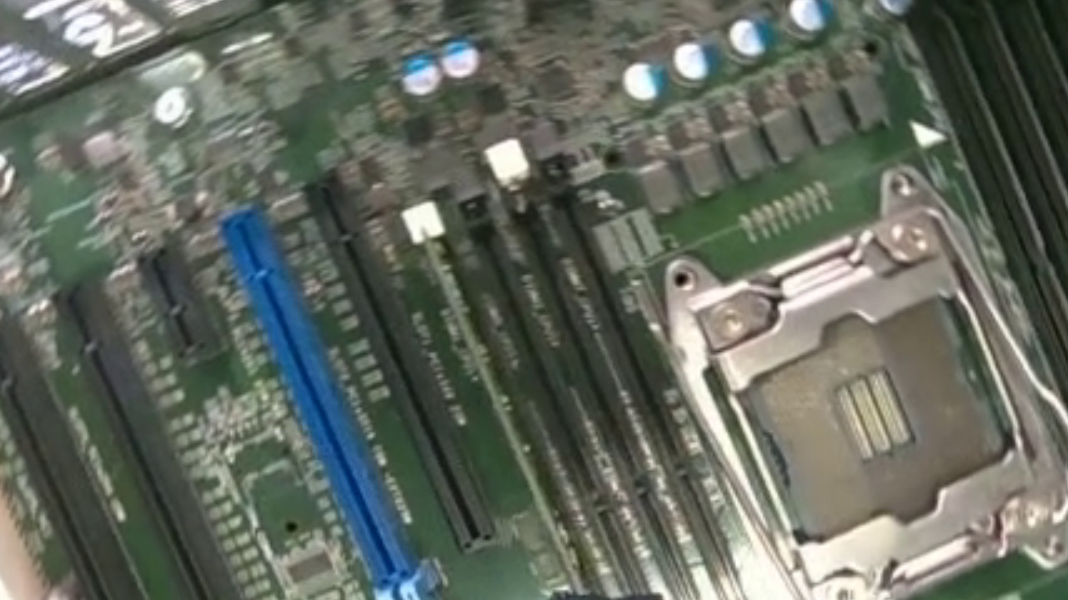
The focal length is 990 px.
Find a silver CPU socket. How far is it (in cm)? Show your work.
Pixel: (881, 421)
Edge pixels: (806, 252), (953, 573)
Span in the image = sqrt((953 - 806)^2 + (573 - 252)^2) = 353 px
Real span ≈ 8.3 cm
Depth = focal length * real span / span in the image = 990 * 8.3 / 353 = 23.3 cm
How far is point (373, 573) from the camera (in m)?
0.22
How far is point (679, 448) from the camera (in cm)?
22.9
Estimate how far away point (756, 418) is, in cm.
23.1
